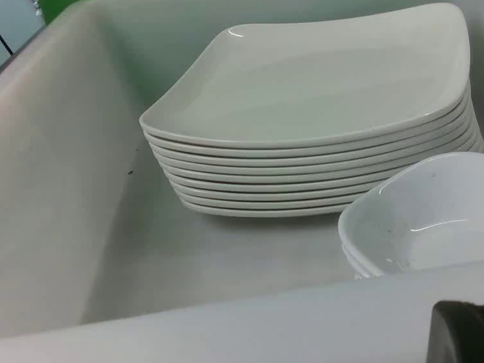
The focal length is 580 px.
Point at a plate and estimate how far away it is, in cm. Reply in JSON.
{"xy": [295, 84], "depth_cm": 49.1}
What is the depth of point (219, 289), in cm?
39.8
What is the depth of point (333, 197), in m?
0.397
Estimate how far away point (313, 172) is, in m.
0.387
